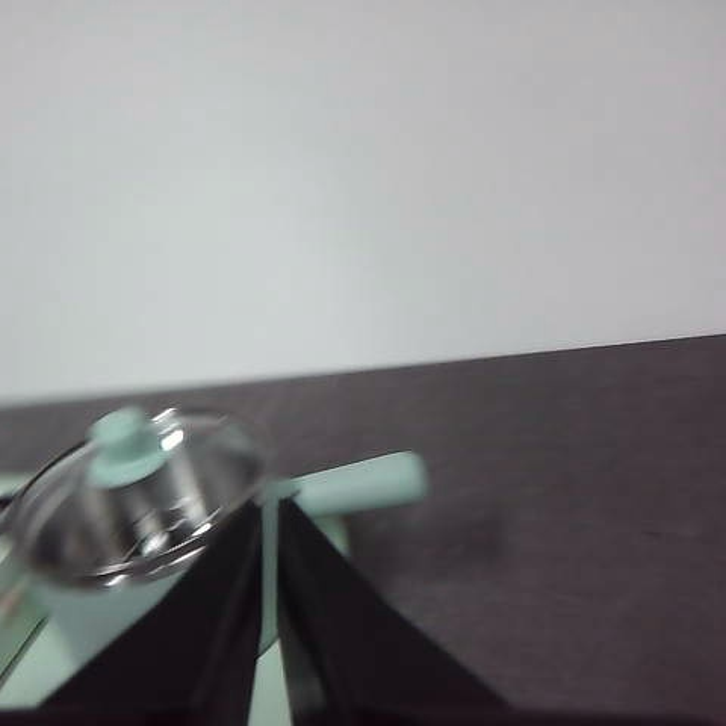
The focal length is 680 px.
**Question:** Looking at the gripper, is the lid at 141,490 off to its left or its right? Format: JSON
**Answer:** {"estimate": "left"}

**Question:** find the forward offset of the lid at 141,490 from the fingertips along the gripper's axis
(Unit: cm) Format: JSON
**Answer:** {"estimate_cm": 23.1}

